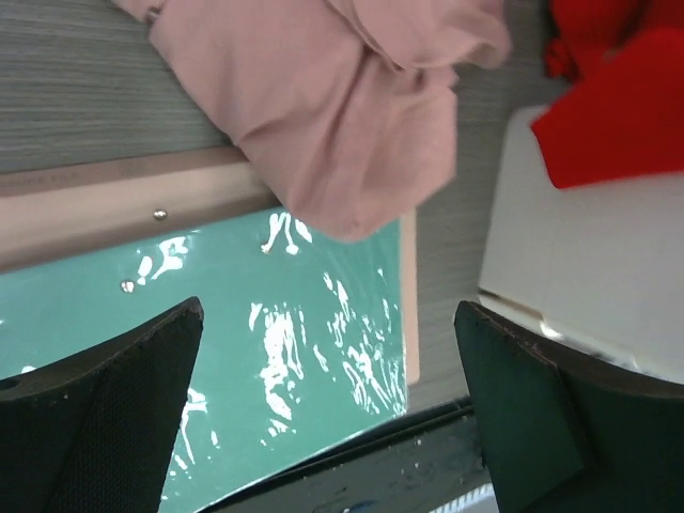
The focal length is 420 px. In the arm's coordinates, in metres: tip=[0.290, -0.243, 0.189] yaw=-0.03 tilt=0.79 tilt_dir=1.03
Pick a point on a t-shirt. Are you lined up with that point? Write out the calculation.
T-shirt: at (342, 118)
Going straight down, the gripper lands at: (238, 245)
Error right in the picture ≈ 0.063 m
Error up in the picture ≈ 0.081 m
Picture right, in the arm's axes = (cos(yaw), sin(yaw)) = (cos(-0.03), sin(-0.03)) = (1.000, -0.030)
Picture up, in the arm's axes = (-sin(yaw), cos(yaw)) = (0.030, 1.000)
Move = error right · picture right + error up · picture up = 0.063 · (1.000, -0.030) + 0.081 · (0.030, 1.000) = (0.065, 0.079) m
Target = tip + move = (0.290, -0.243) + (0.065, 0.079) = (0.355, -0.164) m
Distance to move = √(0.065² + 0.079²) = 0.102 m
Lined up (within 0.02 m)? 0.102 ≥ 0.02, so no
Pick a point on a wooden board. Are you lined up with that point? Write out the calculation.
Wooden board: at (107, 207)
Going straight down, the gripper lands at: (238, 245)
Error right in the picture ≈ -0.074 m
Error up in the picture ≈ 0.026 m
Picture right, in the arm's axes = (cos(yaw), sin(yaw)) = (cos(-0.03), sin(-0.03)) = (1.000, -0.030)
Picture up, in the arm's axes = (-sin(yaw), cos(yaw)) = (0.030, 1.000)
Move = error right · picture right + error up · picture up = -0.074 · (1.000, -0.030) + 0.026 · (0.030, 1.000) = (-0.073, 0.028) m
Target = tip + move = (0.290, -0.243) + (-0.073, 0.028) = (0.217, -0.215) m
Distance to move = √((-0.073)² + 0.028²) = 0.078 m
Lined up (within 0.02 m)? 0.078 ≥ 0.02, so no
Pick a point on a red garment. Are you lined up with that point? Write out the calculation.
Red garment: at (631, 96)
Going straight down, the gripper lands at: (238, 245)
Error right in the picture ≈ 0.231 m
Error up in the picture ≈ 0.096 m
Picture right, in the arm's axes = (cos(yaw), sin(yaw)) = (cos(-0.03), sin(-0.03)) = (1.000, -0.030)
Picture up, in the arm's axes = (-sin(yaw), cos(yaw)) = (0.030, 1.000)
Move = error right · picture right + error up · picture up = 0.231 · (1.000, -0.030) + 0.096 · (0.030, 1.000) = (0.234, 0.089) m
Target = tip + move = (0.290, -0.243) + (0.234, 0.089) = (0.524, -0.154) m
Distance to move = √(0.234² + 0.089²) = 0.250 m
Lined up (within 0.02 m)? 0.250 ≥ 0.02, so no
